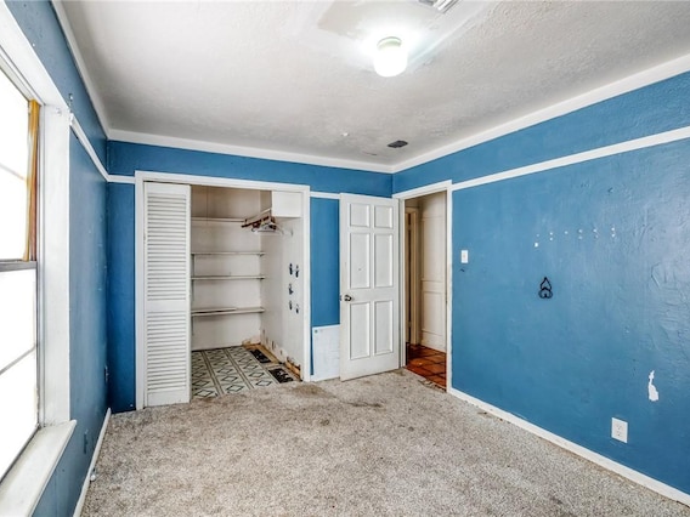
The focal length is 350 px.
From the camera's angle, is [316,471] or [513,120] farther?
[513,120]

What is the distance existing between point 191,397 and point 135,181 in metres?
2.13

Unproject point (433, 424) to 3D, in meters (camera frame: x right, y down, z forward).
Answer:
(0.72, 1.37, 2.96)

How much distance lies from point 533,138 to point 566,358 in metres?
1.70

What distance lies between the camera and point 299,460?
238 centimetres

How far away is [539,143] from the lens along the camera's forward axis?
2.84m

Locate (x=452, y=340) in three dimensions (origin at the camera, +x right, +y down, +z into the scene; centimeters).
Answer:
(109, 83, 366)

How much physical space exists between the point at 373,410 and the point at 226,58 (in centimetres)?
292

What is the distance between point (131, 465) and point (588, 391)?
10.3 feet

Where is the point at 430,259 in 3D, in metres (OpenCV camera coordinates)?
(1.30, 0.01, 5.48)

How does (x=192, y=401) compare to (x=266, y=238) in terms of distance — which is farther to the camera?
(x=266, y=238)

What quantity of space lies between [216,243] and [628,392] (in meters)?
4.95

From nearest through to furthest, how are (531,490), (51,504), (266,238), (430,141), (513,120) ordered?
(51,504) → (531,490) → (513,120) → (430,141) → (266,238)

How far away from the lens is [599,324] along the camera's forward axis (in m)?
2.49

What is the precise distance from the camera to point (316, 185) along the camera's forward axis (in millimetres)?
4028

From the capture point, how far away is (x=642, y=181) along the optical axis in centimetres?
228

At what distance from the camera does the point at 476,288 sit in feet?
11.2

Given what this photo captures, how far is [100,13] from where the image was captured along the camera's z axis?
159 centimetres

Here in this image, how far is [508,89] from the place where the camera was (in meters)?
2.47

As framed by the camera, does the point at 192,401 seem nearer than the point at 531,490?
No

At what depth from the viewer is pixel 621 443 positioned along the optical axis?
2352mm

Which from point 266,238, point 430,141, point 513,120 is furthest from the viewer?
point 266,238

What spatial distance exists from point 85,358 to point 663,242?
3.52m
